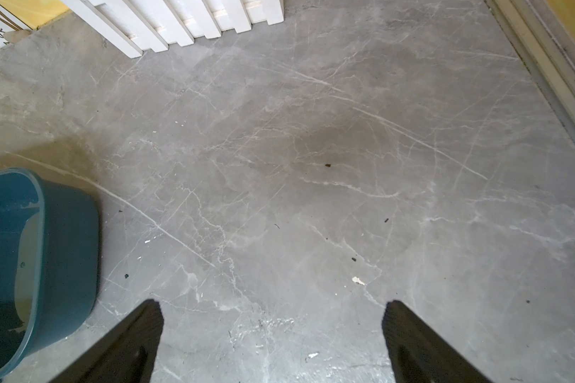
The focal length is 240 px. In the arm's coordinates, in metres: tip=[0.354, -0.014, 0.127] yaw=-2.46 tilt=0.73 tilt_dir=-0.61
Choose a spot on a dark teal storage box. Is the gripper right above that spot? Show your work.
Dark teal storage box: at (2, 304)
Going straight down, the gripper lands at: (302, 272)
Gap right in the picture ~ -0.348 m
Gap up in the picture ~ -0.046 m
Picture right, in the arm's axes = (cos(yaw), sin(yaw)) = (cos(-2.46), sin(-2.46)) = (-0.777, -0.630)
Picture up, in the arm's axes = (-sin(yaw), cos(yaw)) = (0.630, -0.777)
Move = gap right * picture right + gap up * picture up = -0.348 * (-0.777, -0.630) + (-0.046) * (0.630, -0.777) = (0.241, 0.255) m
Target = tip + move = (0.354, -0.014) + (0.241, 0.255) = (0.595, 0.241) m
Distance to move = sqrt(0.241**2 + 0.255**2) = 0.351 m
Lined up (within 0.02 m)? 0.351 >= 0.02, so no
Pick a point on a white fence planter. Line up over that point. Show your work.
White fence planter: at (155, 5)
Going straight down, the gripper lands at: (302, 272)
Gap right in the picture ~ -0.136 m
Gap up in the picture ~ 0.239 m
Picture right, in the arm's axes = (cos(yaw), sin(yaw)) = (cos(-2.46), sin(-2.46)) = (-0.777, -0.630)
Picture up, in the arm's axes = (-sin(yaw), cos(yaw)) = (0.630, -0.777)
Move = gap right * picture right + gap up * picture up = -0.136 * (-0.777, -0.630) + 0.239 * (0.630, -0.777) = (0.256, -0.100) m
Target = tip + move = (0.354, -0.014) + (0.256, -0.100) = (0.610, -0.114) m
Distance to move = sqrt(0.256**2 + (-0.100)**2) = 0.275 m
Lined up to begin with (within 0.02 m)? 0.275 >= 0.02, so no
